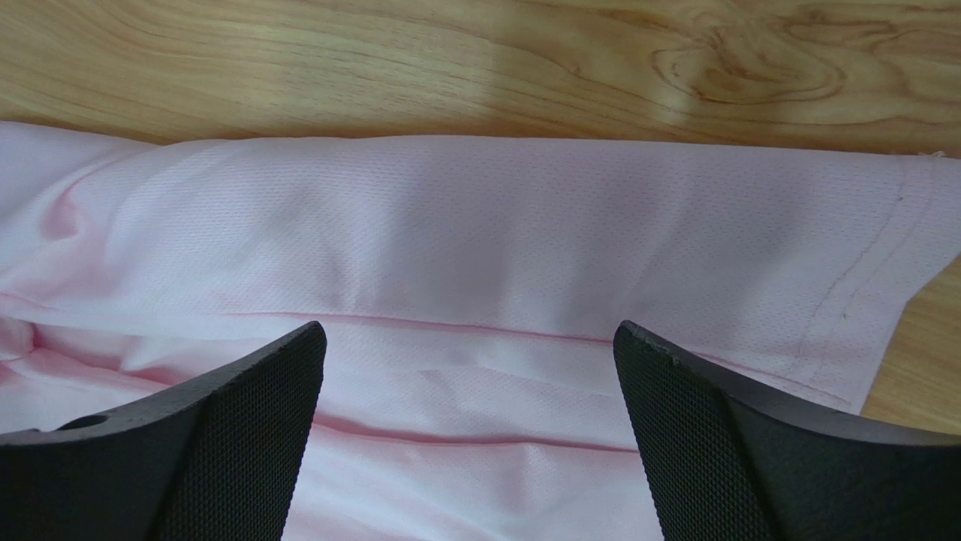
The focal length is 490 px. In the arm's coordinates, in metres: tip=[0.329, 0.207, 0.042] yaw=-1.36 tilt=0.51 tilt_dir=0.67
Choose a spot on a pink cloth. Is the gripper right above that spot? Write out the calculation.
Pink cloth: at (468, 250)
Spot straight below the gripper: (486, 295)
Offset right in the image ≈ -0.006 m
Offset up in the image ≈ 0.017 m
Image right, in the arm's axes = (cos(yaw), sin(yaw)) = (cos(-1.36), sin(-1.36)) = (0.209, -0.978)
Image up, in the arm's axes = (-sin(yaw), cos(yaw)) = (0.978, 0.209)
Move = offset right · image right + offset up · image up = -0.006 · (0.209, -0.978) + 0.017 · (0.978, 0.209) = (0.015, 0.009) m
Goal = tip + move = (0.329, 0.207) + (0.015, 0.009) = (0.344, 0.216) m
Distance to move = √(0.015² + 0.009²) = 0.017 m
Lined up (within 0.02 m)? 0.017 < 0.02, so yes
